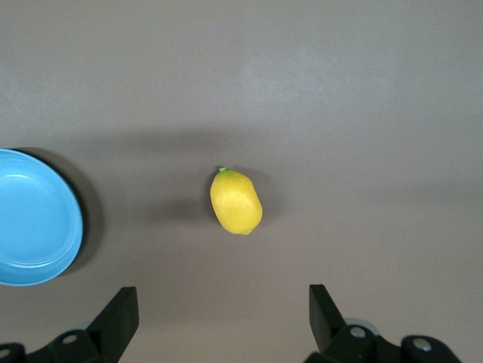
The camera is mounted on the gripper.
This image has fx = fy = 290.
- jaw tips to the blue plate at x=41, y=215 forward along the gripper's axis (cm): 25.3
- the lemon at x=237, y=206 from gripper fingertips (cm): 19.8
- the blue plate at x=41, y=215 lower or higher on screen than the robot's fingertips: higher
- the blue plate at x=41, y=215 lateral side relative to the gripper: left
